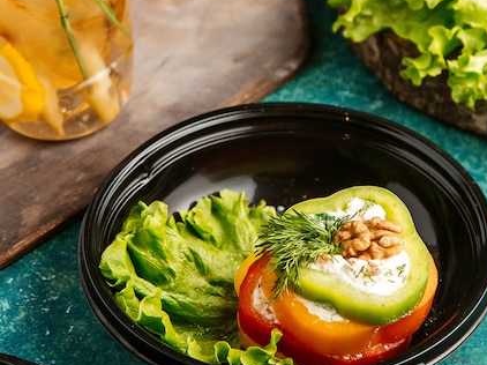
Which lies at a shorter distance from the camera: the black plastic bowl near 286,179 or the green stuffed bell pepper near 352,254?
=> green stuffed bell pepper
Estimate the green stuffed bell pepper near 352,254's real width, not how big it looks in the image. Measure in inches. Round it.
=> 3
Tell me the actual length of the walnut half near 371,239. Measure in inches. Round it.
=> 1
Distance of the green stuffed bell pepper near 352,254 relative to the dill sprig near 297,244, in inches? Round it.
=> 1
